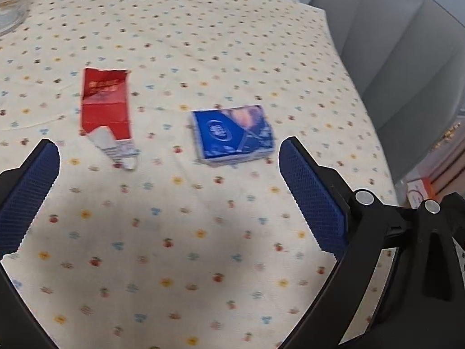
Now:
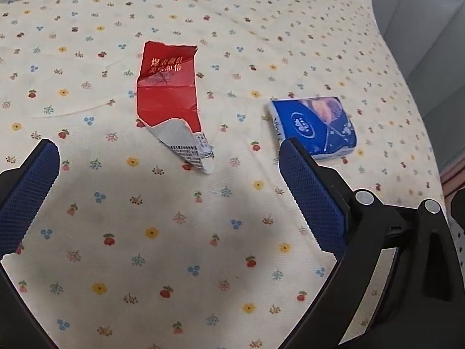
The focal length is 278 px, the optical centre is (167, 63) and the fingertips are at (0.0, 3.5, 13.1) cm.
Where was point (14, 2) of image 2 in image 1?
out of view
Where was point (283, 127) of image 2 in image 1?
[200, 133]
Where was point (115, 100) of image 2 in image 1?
[65, 115]
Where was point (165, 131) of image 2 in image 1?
[97, 137]
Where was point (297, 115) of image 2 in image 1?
[215, 122]
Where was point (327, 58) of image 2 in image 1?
[263, 72]
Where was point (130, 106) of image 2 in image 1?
[76, 120]
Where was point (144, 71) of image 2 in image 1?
[86, 92]
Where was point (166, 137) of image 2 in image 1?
[99, 142]
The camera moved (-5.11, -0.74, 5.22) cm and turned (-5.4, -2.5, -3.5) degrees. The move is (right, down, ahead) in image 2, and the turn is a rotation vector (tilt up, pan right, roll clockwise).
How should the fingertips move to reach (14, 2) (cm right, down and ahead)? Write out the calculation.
In image 1: out of view, so can't triangulate
Depth ≈ 28.6 cm
Right of the camera ≈ -17.9 cm
Down from the camera ≈ -7.1 cm
From the fingertips = (right, down, depth) - fingertips = (-17.9, -7.1, 28.6) - (0.0, 3.5, 13.1) = (-17.9, -10.6, 15.5) cm
Between the fingers? no
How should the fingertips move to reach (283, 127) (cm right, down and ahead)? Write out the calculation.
In image 1: (200, 133)
Lens distortion: too large to triangulate
Depth ≈ 19.1 cm
Right of the camera ≈ 8.6 cm
Down from the camera ≈ 4.8 cm
From the fingertips = (right, down, depth) - fingertips = (8.6, 4.8, 19.1) - (0.0, 3.5, 13.1) = (8.6, 1.3, 6.0) cm
Between the fingers? no
